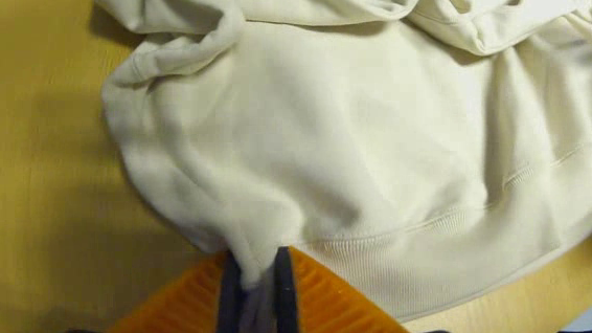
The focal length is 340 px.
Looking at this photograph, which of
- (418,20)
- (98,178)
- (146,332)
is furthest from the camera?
(418,20)

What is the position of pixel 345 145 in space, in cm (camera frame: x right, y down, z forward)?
(2.4, -1.1, 16.0)

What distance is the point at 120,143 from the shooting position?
163 millimetres

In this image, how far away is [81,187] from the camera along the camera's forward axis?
15.7cm

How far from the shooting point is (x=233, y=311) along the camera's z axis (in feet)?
0.332

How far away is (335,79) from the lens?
0.585ft

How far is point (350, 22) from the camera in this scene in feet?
0.627

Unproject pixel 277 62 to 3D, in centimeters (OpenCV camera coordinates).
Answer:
(-1.0, -6.5, 17.7)

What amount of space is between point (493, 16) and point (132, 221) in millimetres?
283

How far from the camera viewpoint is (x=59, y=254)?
0.459 ft

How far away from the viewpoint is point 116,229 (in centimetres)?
15.0

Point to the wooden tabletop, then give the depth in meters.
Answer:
(15, 152), 0.161 meters

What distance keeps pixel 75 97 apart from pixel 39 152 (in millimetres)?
49

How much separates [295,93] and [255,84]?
0.023m

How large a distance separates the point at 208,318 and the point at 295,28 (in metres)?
0.180

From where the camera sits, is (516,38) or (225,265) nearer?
(225,265)

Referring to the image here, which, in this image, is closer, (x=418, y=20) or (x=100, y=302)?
(x=100, y=302)

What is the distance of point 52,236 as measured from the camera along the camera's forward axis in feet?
0.471

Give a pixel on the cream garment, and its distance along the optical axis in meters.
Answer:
(370, 109), 0.179 meters
